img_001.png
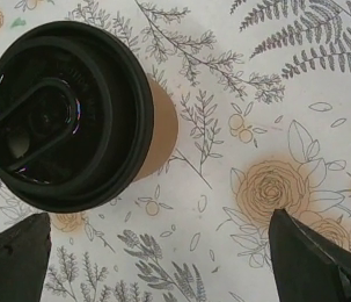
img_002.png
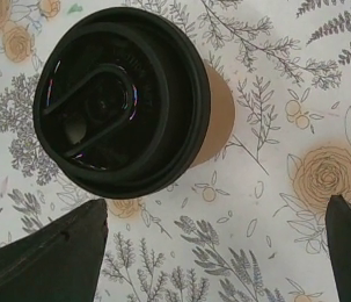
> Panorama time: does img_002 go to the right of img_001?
no
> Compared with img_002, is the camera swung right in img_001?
yes
